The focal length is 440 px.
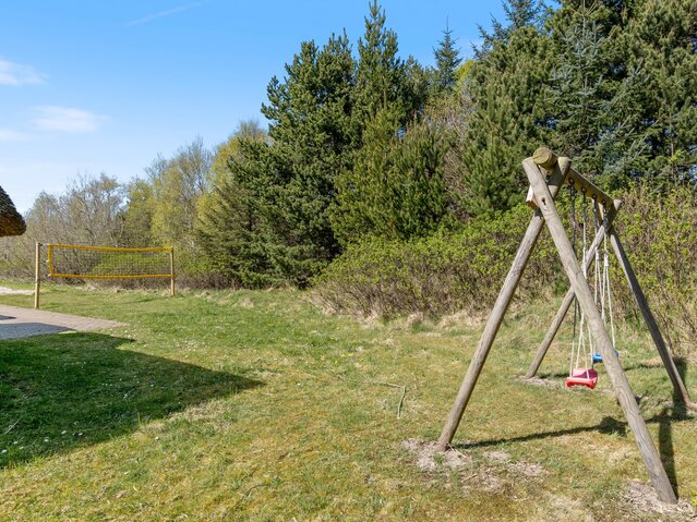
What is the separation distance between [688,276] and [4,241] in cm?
3504

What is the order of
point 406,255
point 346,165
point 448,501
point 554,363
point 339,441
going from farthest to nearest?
point 346,165, point 406,255, point 554,363, point 339,441, point 448,501

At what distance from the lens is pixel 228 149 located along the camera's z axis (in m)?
28.2

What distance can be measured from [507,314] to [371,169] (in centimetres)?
487

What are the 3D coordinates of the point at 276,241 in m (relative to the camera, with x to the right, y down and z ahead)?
(-2.51, -0.69, 15.33)

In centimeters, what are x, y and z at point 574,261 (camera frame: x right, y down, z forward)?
(150, 0, 289)

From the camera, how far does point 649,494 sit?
2.60m

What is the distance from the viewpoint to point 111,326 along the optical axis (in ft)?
27.7

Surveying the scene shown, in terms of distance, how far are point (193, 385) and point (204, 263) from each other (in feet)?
44.4

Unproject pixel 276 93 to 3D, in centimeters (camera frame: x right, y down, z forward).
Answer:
(-254, -594, 1548)

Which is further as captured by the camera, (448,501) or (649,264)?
(649,264)

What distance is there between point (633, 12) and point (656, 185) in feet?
16.9

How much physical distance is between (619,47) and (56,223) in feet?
85.0

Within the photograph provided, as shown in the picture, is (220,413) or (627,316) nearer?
(220,413)

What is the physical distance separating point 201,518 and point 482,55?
15.7m

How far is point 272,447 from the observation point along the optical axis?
332 centimetres

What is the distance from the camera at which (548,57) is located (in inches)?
388

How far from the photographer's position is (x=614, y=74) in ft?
33.9

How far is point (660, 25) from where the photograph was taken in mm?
9768

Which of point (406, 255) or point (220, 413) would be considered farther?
point (406, 255)

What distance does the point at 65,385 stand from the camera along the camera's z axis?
4794 mm

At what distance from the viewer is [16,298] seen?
14972 mm

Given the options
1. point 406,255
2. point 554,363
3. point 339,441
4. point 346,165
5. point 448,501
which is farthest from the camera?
point 346,165
